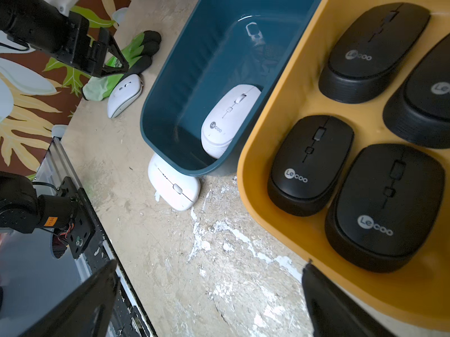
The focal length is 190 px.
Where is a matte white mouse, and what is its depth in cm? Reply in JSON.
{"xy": [177, 186], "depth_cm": 26.2}
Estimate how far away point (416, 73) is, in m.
0.149
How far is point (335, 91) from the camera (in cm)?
18.5
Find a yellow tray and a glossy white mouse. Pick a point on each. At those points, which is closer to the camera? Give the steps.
Yellow tray: at (427, 294), depth ~ 11.6 cm
Glossy white mouse: at (126, 91), depth ~ 39.5 cm
Compare the depths: 11.6 < 39.5
Closer: yellow tray
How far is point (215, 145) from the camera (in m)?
0.236
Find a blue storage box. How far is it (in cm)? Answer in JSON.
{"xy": [235, 45], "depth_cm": 28.9}
